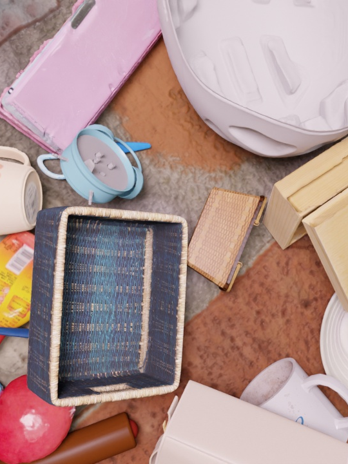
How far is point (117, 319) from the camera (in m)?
0.571
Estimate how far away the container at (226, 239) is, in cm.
66.4
